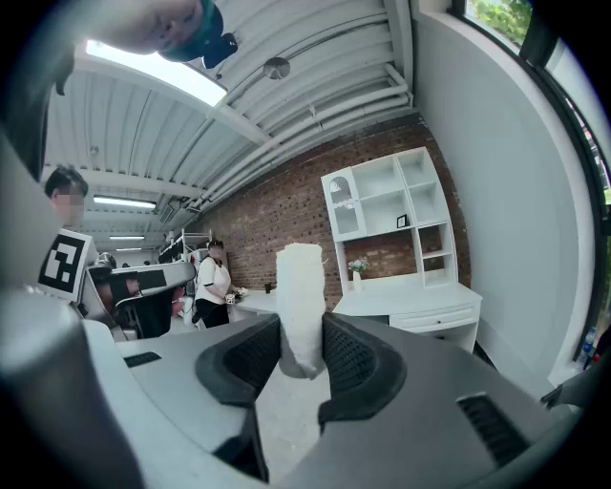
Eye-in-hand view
### From this vantage point, how far off is the desk @ <410, 299>?
Estimated at 0.83 m.

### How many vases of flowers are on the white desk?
There is one vase of flowers.

### For this image, determine the depth of the surface at <382, 229>.
Maybe 1.29 m.

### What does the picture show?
A gripper holds a whitish, roughly rectangular object in a room with a brick wall, white furniture and several people.

### Which one is more distant from the lens: the surface at <344, 199> or the surface at <323, 154>?
The surface at <323, 154>.

